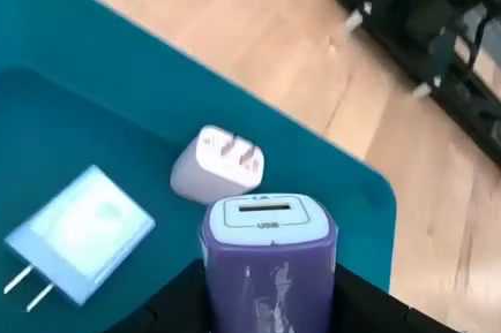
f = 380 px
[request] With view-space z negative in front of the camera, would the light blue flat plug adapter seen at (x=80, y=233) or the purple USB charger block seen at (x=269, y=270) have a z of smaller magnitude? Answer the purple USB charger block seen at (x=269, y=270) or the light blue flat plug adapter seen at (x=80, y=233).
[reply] The purple USB charger block
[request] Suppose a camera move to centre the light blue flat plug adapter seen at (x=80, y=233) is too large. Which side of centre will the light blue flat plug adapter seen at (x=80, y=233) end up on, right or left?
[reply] Right
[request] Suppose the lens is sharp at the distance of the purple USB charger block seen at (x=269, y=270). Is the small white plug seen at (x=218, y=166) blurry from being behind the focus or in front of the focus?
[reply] Behind the focus
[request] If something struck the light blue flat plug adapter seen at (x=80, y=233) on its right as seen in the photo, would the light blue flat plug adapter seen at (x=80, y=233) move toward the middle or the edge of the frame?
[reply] The edge
